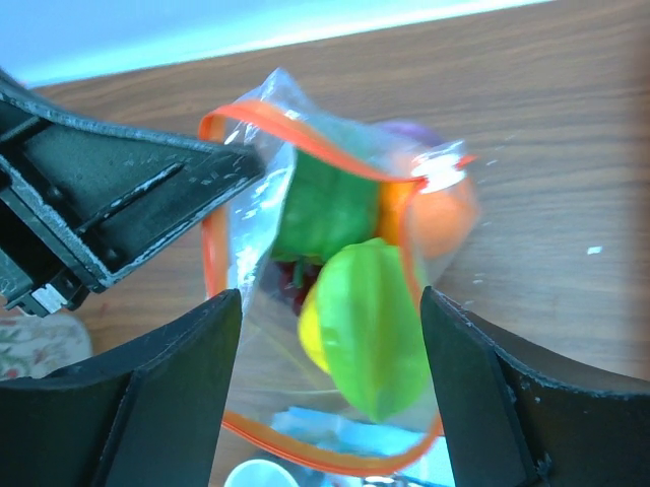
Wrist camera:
Query: please estimate depth for point (115,155)
(Unit: cm)
Result: 15.8
Query: please estimate depth for point (212,261)
(Unit: cm)
Result: 18.5
Query: please estimate depth for point (529,392)
(Unit: cm)
Result: 6.8
Query: please estimate depth for point (505,123)
(Unit: cm)
Result: 35.2
Query: please estimate depth for point (478,176)
(Unit: cm)
Result: 35.6
Query: please estimate depth for point (543,309)
(Unit: cm)
Result: 33.3
Query: How far is point (185,235) from where the picture was taken in cm?
Result: 44.8
Query: From point (505,123), how far is point (543,309) in cm?
Result: 16.6
